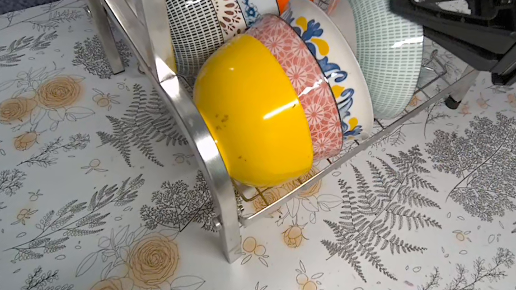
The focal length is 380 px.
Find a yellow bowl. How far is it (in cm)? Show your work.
Location: (248, 104)
Endpoints: (221, 47), (285, 181)
Apparent span = sqrt((285 - 221)^2 + (181 - 47)^2) = 148 px
Physical span: about 9.7 cm
Distance from the camera = focal length * physical span / apparent span = 380 * 9.7 / 148 = 24.9 cm
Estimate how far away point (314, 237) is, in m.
0.339
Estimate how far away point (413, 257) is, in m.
0.343
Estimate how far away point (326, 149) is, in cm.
26.7
